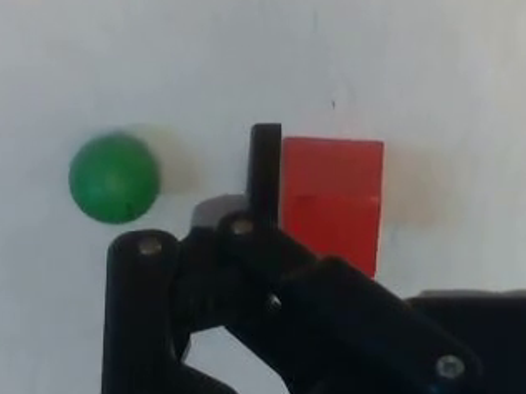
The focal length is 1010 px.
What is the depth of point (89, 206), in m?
0.48
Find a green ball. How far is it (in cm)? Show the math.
Location: (114, 175)
Opposite edges: (114, 133), (114, 223)
Span in pixels = 223 - 133 = 90 px
Real span ≈ 4.4 cm
Depth = focal length * real span / span in pixels = 1010 * 4.4 / 90 = 49.4 cm
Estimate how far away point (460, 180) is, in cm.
51.1
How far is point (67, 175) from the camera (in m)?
0.52
